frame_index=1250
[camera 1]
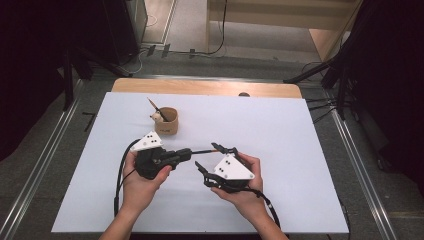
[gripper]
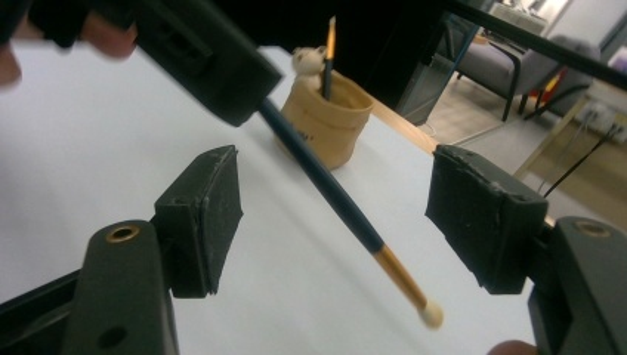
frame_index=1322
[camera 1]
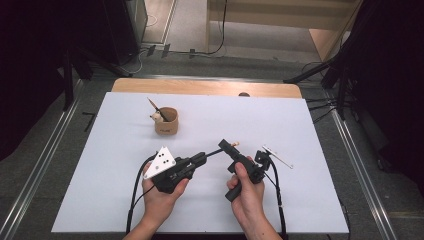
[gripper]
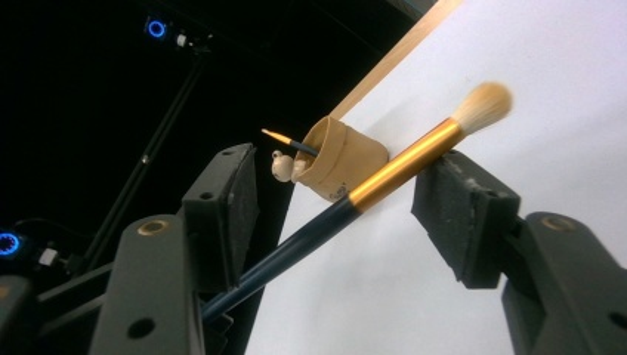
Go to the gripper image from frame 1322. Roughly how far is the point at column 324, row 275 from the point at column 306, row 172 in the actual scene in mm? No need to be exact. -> About 125 millimetres
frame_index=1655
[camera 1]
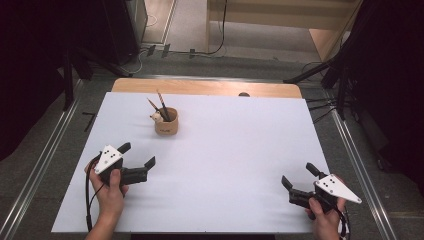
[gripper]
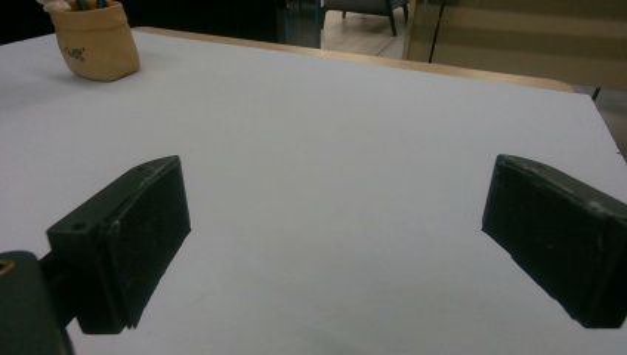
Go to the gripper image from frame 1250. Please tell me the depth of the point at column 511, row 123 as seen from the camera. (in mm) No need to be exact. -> About 3040 millimetres
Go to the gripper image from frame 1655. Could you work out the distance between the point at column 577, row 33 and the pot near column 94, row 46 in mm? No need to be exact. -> About 1581 millimetres
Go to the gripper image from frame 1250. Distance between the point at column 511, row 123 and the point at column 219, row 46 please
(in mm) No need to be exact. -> About 3552 millimetres
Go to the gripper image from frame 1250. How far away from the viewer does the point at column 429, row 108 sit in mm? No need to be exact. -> About 2065 millimetres
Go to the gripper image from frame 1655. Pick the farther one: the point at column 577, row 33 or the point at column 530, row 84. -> The point at column 577, row 33
